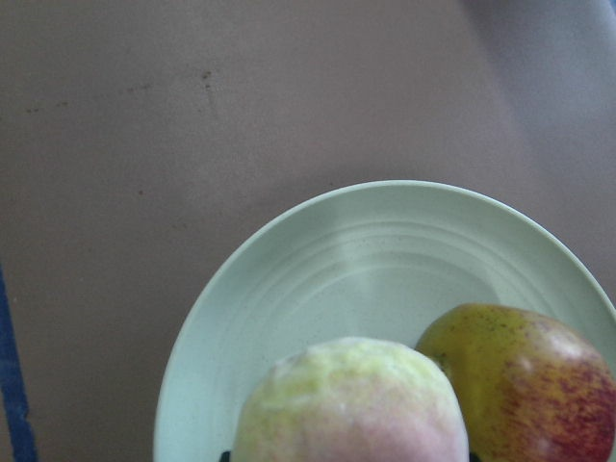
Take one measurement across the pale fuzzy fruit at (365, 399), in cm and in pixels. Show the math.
Physical size: about 7.0 cm
Edges: (247, 399), (456, 399)
Size in the image = 456 - 247 = 209 px
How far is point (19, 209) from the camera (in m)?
0.22
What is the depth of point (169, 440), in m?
0.18
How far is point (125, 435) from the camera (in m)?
0.21
